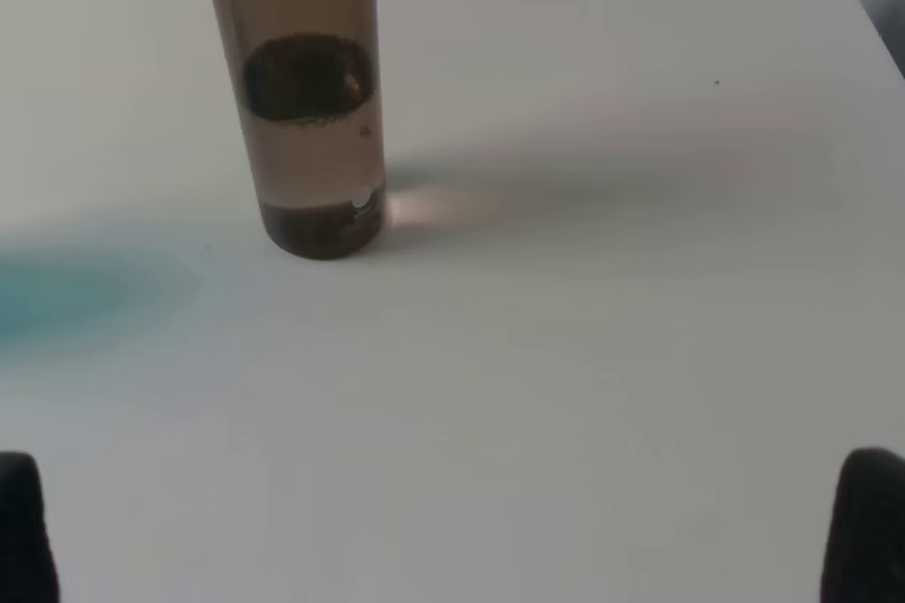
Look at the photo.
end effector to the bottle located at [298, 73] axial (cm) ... 29.6
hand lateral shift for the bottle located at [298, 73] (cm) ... left: 3.6
